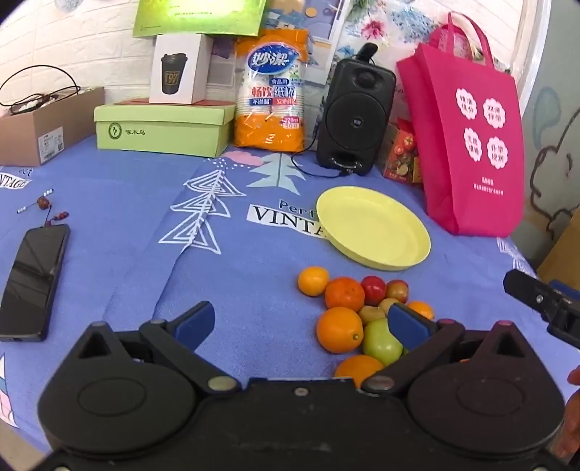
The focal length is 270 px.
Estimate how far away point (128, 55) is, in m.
0.444
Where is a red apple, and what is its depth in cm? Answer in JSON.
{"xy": [397, 290], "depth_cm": 28.1}
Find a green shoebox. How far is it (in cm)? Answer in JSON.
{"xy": [200, 129], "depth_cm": 43.3}
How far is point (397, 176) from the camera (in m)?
0.556
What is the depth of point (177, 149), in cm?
45.0
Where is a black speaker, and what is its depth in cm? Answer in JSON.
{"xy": [359, 100], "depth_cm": 45.3}
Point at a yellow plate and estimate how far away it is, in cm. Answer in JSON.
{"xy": [369, 226], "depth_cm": 40.8}
